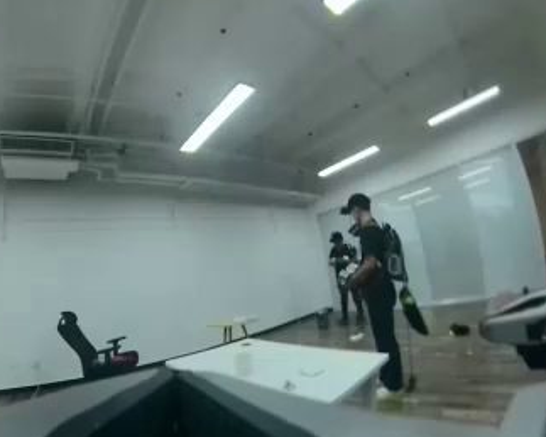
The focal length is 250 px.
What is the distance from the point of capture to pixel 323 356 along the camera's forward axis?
102.6 cm

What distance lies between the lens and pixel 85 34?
4.985 feet

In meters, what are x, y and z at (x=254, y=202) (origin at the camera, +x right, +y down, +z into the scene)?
(-0.343, -0.307, 5.015)

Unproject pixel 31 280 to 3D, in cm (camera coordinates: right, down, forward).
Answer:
(-263.0, 64.7, 194.2)

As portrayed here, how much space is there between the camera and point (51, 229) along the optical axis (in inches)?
89.59

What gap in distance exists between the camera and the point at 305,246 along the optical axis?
577.9 cm

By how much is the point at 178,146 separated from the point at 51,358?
9.581ft

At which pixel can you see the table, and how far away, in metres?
(300, 375), 0.855 metres

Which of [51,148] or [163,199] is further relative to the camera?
[163,199]

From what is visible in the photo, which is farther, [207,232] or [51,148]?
[207,232]

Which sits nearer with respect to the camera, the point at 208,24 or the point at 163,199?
the point at 208,24

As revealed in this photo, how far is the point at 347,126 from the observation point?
15.106 ft

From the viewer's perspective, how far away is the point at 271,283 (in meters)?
4.75

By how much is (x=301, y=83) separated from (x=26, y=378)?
16.590 feet

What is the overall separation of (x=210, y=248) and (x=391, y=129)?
3973mm

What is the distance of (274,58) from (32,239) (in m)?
3.57

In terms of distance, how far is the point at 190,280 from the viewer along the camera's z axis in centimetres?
353.2

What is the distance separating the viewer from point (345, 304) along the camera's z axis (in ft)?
14.77
